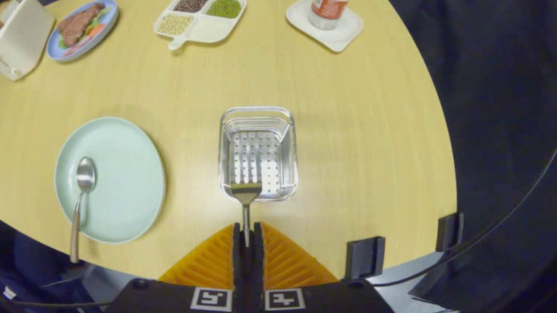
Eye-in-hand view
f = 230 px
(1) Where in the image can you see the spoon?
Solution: (81, 200)
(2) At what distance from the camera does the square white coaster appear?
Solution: approx. 0.372m
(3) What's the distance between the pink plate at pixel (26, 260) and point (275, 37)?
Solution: The camera can't see the pink plate from here.
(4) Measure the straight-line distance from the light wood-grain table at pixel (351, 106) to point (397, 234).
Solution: approx. 0.252m
